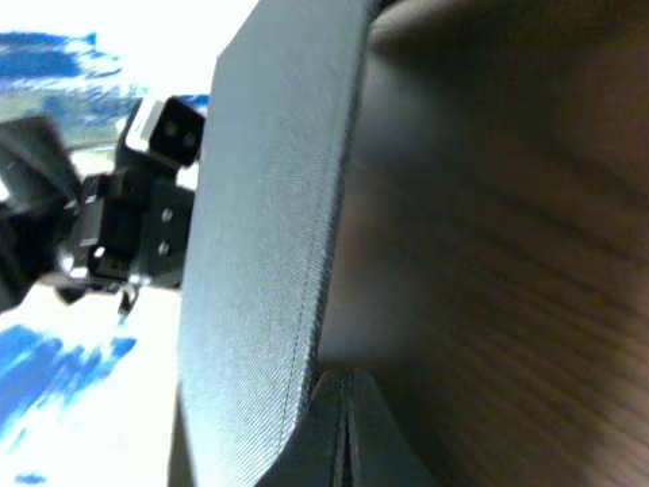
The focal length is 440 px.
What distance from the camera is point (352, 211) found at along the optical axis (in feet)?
0.813

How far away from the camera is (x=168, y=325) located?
0.991m

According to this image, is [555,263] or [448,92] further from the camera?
[448,92]

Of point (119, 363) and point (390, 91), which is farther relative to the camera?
point (119, 363)

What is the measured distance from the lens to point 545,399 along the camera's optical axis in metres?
0.123

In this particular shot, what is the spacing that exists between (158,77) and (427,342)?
84.1cm

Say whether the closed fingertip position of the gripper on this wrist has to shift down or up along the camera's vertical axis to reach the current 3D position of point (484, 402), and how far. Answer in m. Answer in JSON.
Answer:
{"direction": "down", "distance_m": 0.019}

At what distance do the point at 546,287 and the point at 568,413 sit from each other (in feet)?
0.114

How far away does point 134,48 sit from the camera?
817 millimetres

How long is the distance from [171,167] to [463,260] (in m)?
0.225

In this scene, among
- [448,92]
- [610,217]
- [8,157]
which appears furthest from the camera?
[8,157]

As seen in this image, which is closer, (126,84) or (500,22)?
(500,22)

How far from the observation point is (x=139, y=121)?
0.295 m

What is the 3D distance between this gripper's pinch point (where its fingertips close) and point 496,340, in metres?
0.072

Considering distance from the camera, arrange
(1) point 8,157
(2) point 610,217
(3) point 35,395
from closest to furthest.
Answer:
(2) point 610,217 → (1) point 8,157 → (3) point 35,395

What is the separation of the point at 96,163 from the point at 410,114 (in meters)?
0.816

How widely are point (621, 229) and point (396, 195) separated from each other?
4.31 inches

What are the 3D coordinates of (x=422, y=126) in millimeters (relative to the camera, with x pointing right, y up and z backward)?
(44, 52, -192)

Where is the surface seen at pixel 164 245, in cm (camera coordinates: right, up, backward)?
(-9.8, -0.1, -27.3)

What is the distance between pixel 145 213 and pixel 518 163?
0.723 ft

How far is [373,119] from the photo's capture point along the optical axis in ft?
0.769

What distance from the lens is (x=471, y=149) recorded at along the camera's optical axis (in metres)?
0.162

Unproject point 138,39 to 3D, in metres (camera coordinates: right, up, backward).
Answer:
(-0.342, 0.375, -0.815)

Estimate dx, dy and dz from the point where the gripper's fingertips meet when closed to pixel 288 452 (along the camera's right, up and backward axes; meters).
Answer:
(-0.009, 0.004, 0.031)

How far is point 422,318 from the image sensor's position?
180mm

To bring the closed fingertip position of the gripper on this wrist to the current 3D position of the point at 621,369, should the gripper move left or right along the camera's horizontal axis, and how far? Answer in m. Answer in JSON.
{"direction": "right", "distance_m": 0.070}

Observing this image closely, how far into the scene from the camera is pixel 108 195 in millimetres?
266
